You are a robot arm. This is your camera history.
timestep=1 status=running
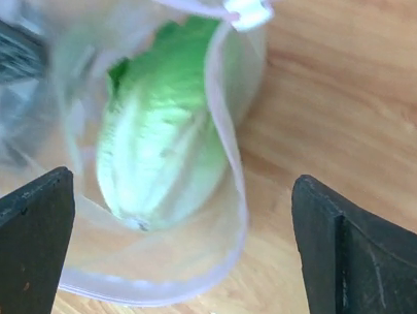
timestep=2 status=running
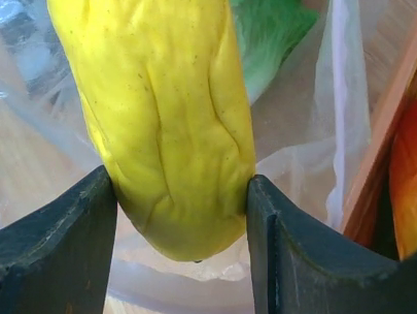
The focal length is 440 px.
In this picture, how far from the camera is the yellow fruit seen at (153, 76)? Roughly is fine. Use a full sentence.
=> The range from the camera to the yellow fruit seen at (153, 76) is 112 millimeters.
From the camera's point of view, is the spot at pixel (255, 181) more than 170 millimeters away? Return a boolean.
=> False
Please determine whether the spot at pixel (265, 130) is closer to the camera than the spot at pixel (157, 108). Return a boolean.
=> False
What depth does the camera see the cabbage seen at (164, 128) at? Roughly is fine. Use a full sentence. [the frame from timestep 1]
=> In camera coordinates, the cabbage seen at (164, 128) has a depth of 282 millimeters.
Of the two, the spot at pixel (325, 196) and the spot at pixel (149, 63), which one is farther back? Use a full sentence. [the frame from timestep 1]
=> Of the spot at pixel (325, 196) and the spot at pixel (149, 63), the one farther from the camera is the spot at pixel (149, 63).
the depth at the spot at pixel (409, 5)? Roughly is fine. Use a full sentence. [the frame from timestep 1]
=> The z-distance from the camera to the spot at pixel (409, 5) is 374 millimeters.
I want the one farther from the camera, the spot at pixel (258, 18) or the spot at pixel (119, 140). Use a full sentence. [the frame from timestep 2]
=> Comparing the spot at pixel (119, 140) and the spot at pixel (258, 18), the more distant object is the spot at pixel (258, 18).
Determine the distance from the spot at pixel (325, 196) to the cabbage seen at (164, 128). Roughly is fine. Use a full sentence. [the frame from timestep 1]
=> The straight-line distance between the spot at pixel (325, 196) and the cabbage seen at (164, 128) is 179 millimeters.
